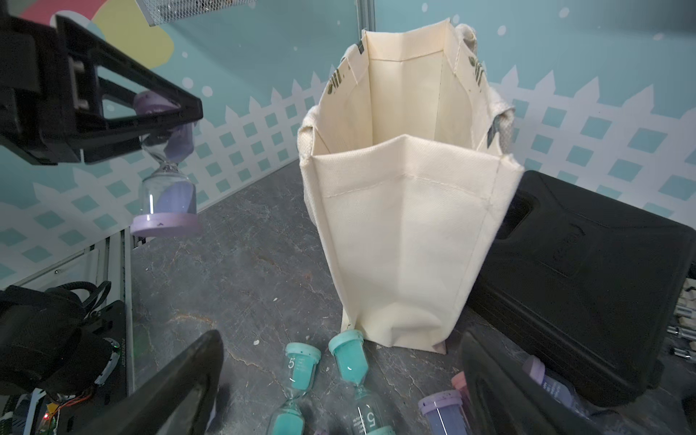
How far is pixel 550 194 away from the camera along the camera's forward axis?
35.1 centimetres

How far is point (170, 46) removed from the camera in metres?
0.464

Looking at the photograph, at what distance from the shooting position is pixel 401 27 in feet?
1.999

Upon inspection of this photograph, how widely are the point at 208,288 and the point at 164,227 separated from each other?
0.280 metres

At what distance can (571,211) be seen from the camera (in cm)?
32.6

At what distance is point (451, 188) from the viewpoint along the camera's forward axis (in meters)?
0.150

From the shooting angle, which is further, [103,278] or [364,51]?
[103,278]

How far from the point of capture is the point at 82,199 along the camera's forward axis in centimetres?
48.8

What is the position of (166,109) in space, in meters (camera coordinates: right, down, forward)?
(-0.131, -0.070, 0.180)

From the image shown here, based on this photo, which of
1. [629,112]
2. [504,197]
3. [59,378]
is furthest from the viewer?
[629,112]

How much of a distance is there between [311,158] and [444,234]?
0.105 meters

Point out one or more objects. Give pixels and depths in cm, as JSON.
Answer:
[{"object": "hourglass", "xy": [165, 180], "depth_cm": 18.4}, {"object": "bag", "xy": [406, 225], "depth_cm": 18.3}]

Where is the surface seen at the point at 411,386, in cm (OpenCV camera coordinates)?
(7.9, 18.8, 27.8)

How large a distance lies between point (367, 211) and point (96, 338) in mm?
413

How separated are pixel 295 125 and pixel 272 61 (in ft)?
0.515

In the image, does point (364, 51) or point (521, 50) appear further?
point (521, 50)

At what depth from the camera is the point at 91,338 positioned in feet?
1.045

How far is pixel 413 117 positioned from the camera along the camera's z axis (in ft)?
1.222
